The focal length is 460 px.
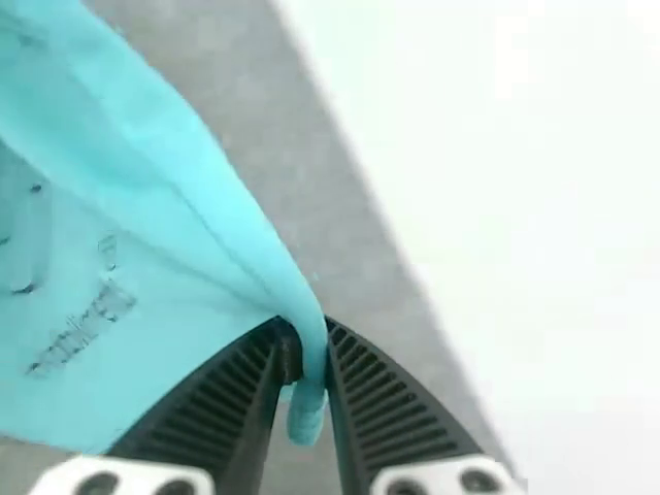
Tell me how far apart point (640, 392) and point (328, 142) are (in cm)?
37.1

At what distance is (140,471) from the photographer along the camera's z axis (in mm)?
72

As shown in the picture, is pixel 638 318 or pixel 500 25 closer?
pixel 500 25

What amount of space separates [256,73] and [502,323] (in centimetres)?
33.9

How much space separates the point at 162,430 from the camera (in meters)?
0.085

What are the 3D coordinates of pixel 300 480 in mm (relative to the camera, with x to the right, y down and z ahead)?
(-32, 190, 382)

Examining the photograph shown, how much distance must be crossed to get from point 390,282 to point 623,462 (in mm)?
291

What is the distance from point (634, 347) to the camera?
0.403m

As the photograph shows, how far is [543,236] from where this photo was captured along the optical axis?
407 millimetres

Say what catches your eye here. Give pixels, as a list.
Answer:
- teal shirt (125, 259)

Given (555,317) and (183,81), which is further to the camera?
(555,317)

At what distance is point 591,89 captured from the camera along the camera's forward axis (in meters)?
0.335

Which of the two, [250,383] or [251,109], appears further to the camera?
[251,109]

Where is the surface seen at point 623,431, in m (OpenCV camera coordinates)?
(0.272, 0.176, 0.447)

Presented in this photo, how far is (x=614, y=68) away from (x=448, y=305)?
10.63 inches

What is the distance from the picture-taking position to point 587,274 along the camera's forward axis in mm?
398

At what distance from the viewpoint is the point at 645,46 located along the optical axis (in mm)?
307

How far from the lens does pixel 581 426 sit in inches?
18.53
